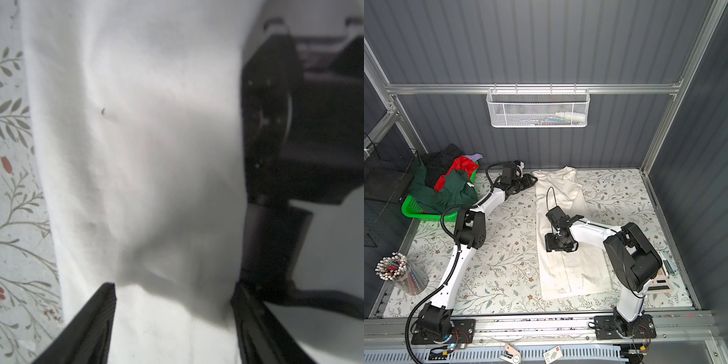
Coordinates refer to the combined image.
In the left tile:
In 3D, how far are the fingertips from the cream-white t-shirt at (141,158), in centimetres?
6.0

